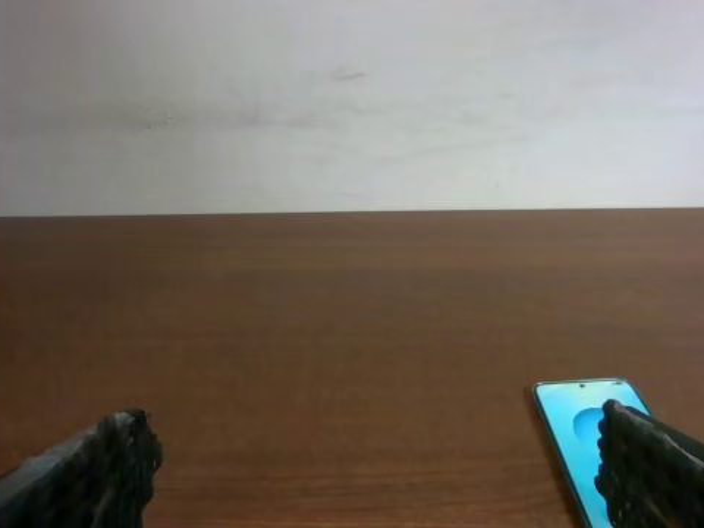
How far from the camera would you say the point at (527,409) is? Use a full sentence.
The camera depth at the point at (527,409) is 314 mm.
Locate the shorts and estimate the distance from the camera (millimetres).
I don't see any shorts in this image.
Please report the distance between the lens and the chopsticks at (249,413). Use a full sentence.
This photo doesn't show any chopsticks.
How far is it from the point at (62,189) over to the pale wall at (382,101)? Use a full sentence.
The actual distance between the point at (62,189) and the pale wall at (382,101) is close to 431 mm.
